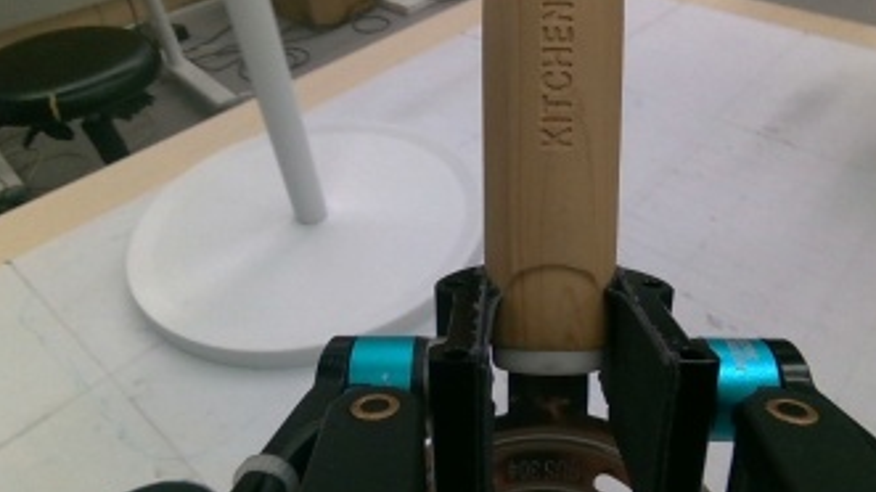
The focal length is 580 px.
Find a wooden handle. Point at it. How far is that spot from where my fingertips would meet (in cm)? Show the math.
Where the fingertips would meet: pixel (545, 320), depth ≈ 11.2 cm
Wooden handle: pixel (551, 9), depth ≈ 9.3 cm
Forward = object depth − fingertip depth = 9.3 − 11.2 = -1.9 cm
Right of the fingertips ≈ -0.1 cm
Down from the fingertips ≈ -5.2 cm
Total distance = √(forward² + right² + down²) = √((-1.9)² + (-0.1)² + (-5.2)²) = 5.5 cm
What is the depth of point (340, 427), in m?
0.07
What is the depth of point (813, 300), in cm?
29.9
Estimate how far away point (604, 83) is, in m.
0.10
